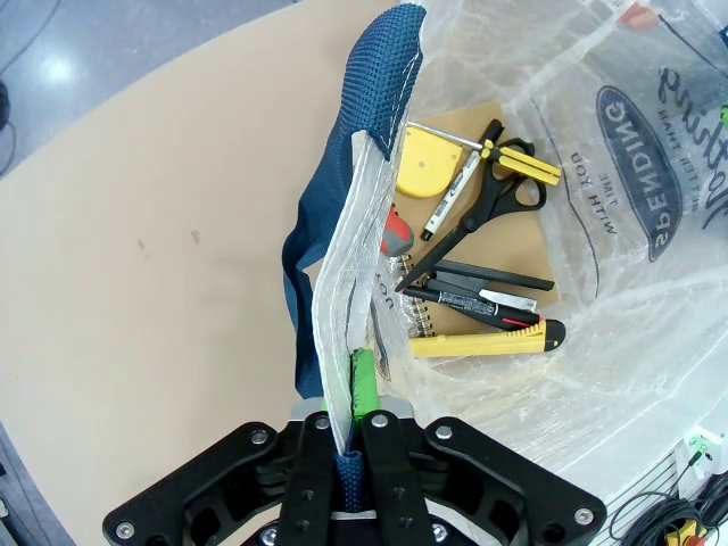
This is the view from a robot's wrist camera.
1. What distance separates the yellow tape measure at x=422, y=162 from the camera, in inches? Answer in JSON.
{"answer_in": 13.5}
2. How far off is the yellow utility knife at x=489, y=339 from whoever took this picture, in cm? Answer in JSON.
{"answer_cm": 34.7}
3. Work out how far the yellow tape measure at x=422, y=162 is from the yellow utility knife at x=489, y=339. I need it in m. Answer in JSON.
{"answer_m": 0.165}
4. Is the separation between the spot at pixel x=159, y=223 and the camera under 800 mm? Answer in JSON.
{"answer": true}
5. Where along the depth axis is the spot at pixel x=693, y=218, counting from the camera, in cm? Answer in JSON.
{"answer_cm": 22.5}
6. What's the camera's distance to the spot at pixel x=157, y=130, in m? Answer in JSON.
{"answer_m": 0.365}
